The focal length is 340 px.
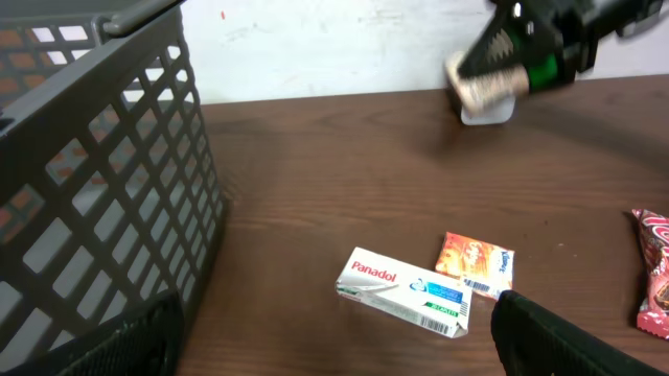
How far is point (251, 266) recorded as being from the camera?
394mm

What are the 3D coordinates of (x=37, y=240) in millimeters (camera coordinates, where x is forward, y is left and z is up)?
(153, 137, -24)

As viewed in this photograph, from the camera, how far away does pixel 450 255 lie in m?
0.356

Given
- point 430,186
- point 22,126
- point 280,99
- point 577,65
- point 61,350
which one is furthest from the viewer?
point 280,99

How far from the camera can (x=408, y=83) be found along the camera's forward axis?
0.659m

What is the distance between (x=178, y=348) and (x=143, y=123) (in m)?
0.196

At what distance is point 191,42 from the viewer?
607mm

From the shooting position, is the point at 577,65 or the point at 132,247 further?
the point at 577,65

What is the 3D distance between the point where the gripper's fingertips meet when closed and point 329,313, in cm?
26.9

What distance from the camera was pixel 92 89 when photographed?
0.557ft

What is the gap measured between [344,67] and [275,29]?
140mm

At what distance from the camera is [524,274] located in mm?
367

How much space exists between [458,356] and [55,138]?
33.7cm

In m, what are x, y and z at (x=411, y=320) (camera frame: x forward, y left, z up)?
(0.332, -0.073, -0.129)

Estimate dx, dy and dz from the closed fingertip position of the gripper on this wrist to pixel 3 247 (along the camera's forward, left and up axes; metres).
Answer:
(0.041, 0.134, 0.010)

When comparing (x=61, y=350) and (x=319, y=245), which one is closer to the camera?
(x=61, y=350)

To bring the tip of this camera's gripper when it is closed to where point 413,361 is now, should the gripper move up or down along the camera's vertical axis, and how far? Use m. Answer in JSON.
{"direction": "down", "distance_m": 0.125}

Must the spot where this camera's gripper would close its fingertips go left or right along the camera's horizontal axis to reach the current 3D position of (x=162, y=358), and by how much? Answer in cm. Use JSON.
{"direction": "left", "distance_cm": 4.3}

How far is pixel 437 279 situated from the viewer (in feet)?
1.119

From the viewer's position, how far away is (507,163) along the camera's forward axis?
1.631ft

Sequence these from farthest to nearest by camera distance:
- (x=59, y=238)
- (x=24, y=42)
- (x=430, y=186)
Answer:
(x=430, y=186), (x=24, y=42), (x=59, y=238)

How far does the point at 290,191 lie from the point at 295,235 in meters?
0.080

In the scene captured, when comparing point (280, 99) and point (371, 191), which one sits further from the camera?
point (280, 99)

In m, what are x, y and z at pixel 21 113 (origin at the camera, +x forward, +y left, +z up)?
(0.133, 0.125, 0.030)

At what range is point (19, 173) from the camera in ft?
0.444

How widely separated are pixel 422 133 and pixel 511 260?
0.878ft

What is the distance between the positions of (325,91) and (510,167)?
0.365 meters
